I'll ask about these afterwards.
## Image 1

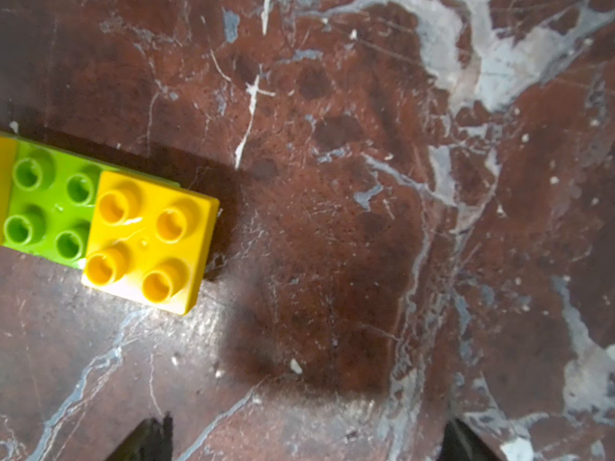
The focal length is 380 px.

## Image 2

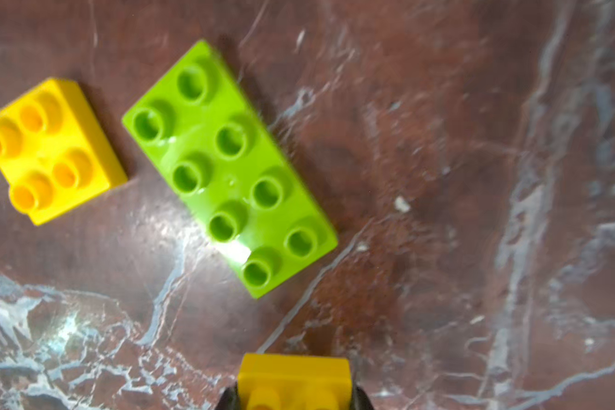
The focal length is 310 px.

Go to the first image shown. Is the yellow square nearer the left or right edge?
left
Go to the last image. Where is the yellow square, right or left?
left
